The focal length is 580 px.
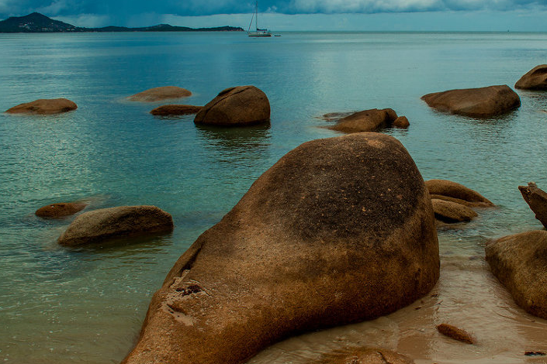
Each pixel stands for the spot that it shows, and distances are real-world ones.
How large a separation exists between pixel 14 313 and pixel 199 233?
386cm

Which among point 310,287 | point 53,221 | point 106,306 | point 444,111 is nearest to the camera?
point 310,287

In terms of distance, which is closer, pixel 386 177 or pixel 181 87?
pixel 386 177

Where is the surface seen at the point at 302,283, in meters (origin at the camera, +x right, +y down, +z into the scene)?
(0.39, 1.27, 7.45)

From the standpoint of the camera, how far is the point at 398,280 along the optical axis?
7.93 m

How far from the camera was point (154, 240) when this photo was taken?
11.6 meters

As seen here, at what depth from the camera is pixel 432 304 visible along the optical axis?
26.8ft

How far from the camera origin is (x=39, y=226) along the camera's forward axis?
12708 millimetres

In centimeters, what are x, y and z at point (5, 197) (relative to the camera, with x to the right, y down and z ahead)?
(-640, 32, 1497)

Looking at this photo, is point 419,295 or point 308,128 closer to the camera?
point 419,295

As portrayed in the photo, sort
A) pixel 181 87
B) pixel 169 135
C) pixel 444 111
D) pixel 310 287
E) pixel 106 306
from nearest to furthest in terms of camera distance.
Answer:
pixel 310 287 < pixel 106 306 < pixel 169 135 < pixel 444 111 < pixel 181 87

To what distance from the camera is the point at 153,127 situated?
83.3ft

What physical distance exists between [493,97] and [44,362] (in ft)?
82.0

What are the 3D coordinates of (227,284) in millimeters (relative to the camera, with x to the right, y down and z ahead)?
(-546, 1262, 7427)

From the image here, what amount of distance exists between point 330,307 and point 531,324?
8.76 ft

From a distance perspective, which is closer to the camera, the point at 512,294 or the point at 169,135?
the point at 512,294

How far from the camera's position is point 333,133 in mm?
23296

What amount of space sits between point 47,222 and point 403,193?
8044mm

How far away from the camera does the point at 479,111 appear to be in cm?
2706

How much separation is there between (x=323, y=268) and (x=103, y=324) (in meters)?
3.11

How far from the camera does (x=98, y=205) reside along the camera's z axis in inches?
557

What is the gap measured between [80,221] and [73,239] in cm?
42

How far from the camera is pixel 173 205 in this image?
13994 mm
